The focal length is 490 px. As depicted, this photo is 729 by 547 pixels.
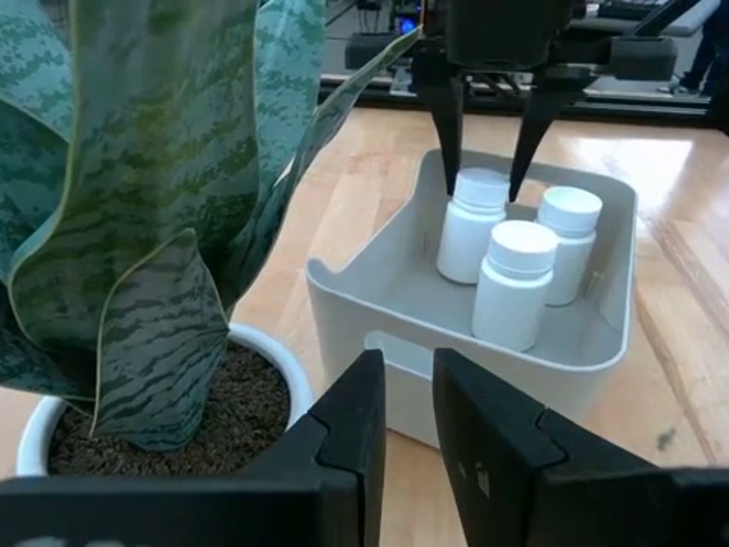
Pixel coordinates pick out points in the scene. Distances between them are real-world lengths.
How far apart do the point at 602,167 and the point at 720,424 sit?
33.2 centimetres

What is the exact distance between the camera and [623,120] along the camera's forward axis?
641 mm

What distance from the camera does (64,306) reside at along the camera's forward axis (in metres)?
0.10

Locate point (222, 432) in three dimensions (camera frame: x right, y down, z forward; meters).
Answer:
(-0.048, 0.053, 0.163)

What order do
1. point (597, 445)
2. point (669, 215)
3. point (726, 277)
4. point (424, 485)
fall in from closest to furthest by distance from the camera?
point (597, 445) < point (424, 485) < point (726, 277) < point (669, 215)

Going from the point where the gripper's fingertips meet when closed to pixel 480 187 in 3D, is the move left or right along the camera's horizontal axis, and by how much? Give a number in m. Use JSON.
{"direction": "right", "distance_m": 0.063}

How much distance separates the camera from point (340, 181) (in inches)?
18.94

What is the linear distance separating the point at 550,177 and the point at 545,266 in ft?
0.31

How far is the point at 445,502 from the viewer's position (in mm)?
216

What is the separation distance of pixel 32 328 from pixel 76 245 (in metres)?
0.03

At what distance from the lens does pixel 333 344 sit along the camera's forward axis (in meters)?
0.23

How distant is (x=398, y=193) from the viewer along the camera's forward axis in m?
0.46

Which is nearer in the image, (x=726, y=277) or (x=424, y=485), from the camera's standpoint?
(x=424, y=485)

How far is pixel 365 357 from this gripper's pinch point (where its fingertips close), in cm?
1.3

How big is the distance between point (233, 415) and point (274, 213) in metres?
0.08

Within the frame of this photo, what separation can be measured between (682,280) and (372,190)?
262mm

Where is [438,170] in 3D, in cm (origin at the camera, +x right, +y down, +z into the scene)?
(5.1, -7.1, 34.1)

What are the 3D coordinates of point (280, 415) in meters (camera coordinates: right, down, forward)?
(-0.029, 0.049, 0.170)

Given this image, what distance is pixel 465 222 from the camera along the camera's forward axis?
31.5 cm

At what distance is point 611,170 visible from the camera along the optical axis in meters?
0.51

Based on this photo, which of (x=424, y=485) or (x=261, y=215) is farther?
(x=424, y=485)

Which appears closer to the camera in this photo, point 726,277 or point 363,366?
point 363,366

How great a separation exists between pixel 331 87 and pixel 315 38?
0.59m

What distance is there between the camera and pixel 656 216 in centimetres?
43.5

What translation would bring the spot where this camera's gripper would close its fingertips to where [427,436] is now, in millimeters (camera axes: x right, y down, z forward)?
(21, 57, 122)

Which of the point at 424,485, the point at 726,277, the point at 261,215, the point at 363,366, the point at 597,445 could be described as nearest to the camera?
the point at 597,445

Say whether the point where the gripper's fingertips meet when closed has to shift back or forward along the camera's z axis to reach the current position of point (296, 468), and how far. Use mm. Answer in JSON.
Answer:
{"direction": "back", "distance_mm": 52}
